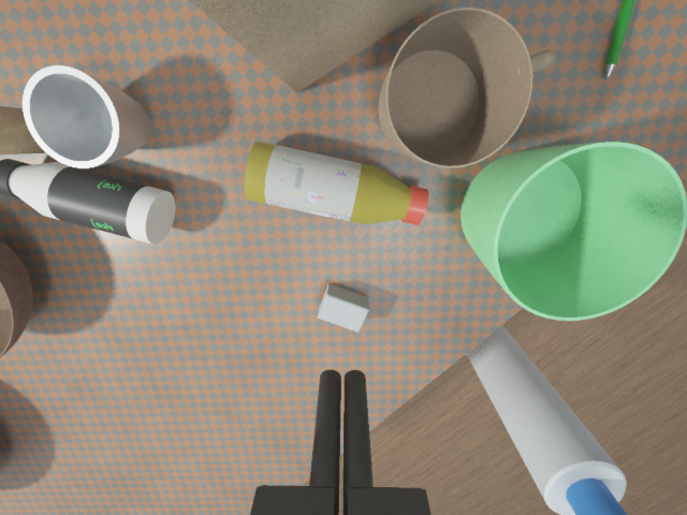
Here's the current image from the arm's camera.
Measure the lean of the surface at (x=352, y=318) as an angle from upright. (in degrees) approximately 90°
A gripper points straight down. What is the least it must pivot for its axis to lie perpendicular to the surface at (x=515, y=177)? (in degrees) approximately 87°
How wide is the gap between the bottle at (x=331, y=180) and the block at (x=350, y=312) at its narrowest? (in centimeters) approximately 7 cm
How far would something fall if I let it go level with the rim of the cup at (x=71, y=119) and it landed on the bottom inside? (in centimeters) approximately 5 cm
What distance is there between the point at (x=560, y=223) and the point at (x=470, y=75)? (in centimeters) approximately 15 cm
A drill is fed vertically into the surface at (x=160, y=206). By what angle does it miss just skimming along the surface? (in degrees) approximately 0°
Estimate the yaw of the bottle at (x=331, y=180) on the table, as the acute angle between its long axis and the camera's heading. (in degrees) approximately 82°
